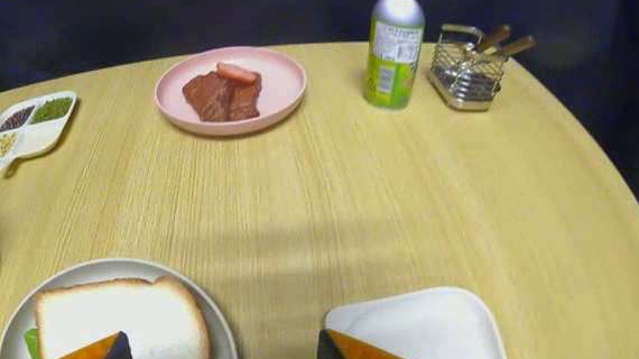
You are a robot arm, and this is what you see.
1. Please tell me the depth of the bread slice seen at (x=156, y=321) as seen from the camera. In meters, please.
0.217 m
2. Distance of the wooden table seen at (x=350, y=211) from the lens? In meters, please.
0.365 m
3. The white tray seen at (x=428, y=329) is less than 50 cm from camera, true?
Yes
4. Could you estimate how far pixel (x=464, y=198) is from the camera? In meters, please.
0.385 m
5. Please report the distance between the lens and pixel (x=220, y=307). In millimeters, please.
276 mm
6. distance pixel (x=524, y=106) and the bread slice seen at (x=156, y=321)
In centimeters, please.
60.8 cm
